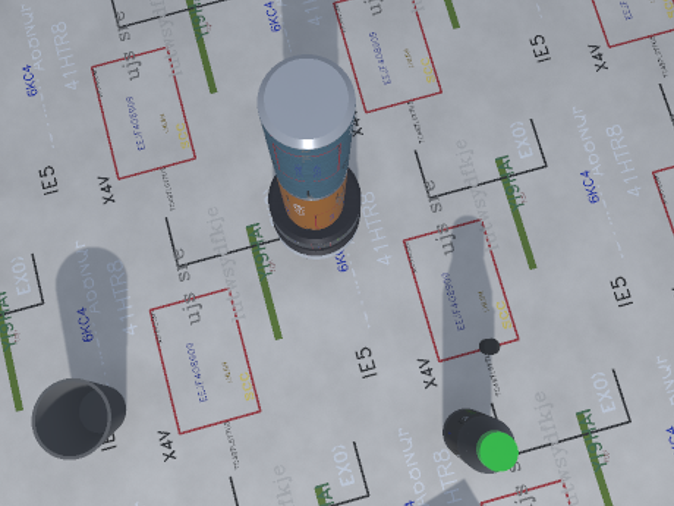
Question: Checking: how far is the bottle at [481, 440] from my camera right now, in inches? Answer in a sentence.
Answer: The camera is 22.2 inches from the bottle at [481, 440].

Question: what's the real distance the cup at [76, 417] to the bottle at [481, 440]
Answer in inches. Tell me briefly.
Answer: 14.9 inches

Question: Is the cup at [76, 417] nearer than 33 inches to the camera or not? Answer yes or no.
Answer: yes

